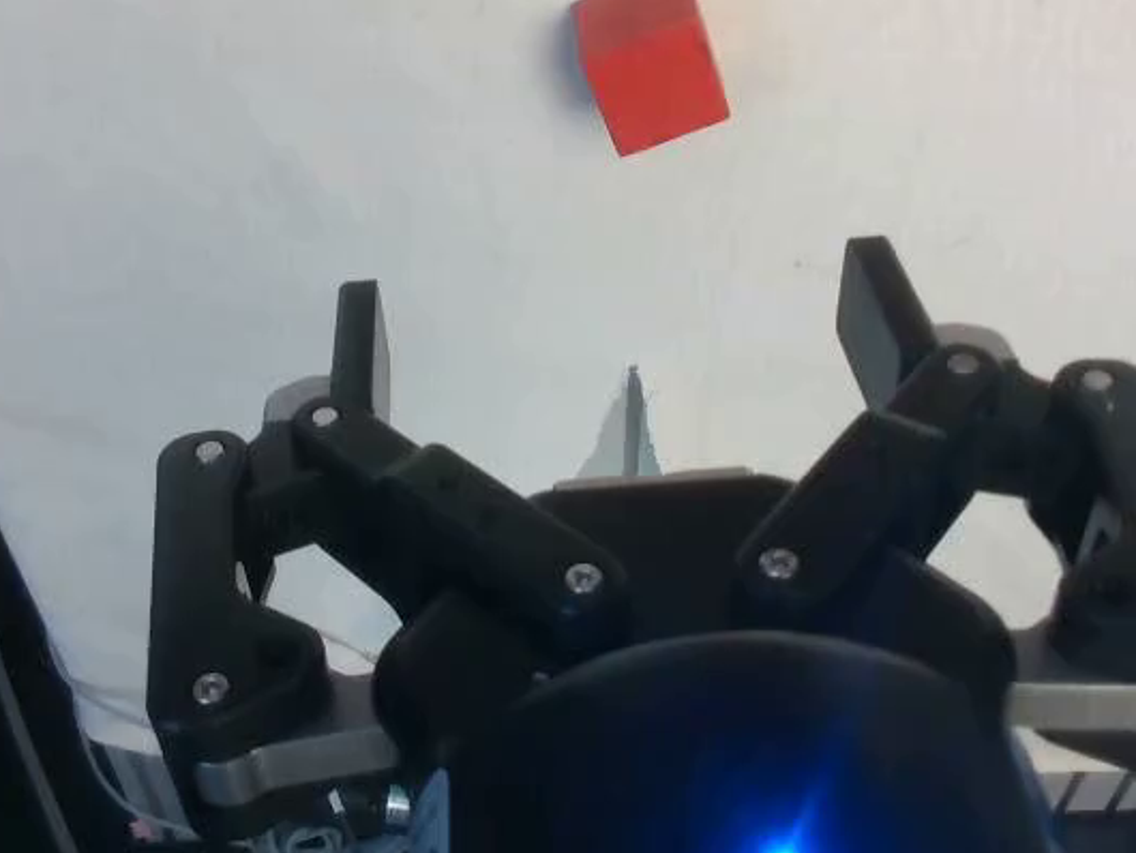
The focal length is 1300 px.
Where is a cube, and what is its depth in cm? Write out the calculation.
Location: (652, 61)
Edges: (587, 82), (707, 38)
Apparent size = √((707 - 587)² + (82 - 38)²) = 128 px
Actual size ≈ 4.9 cm
Depth = focal length · actual size / apparent size = 1300 · 4.9 / 128 = 49.8 cm
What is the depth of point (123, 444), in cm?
74.7
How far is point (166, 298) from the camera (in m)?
0.669
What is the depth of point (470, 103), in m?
0.588
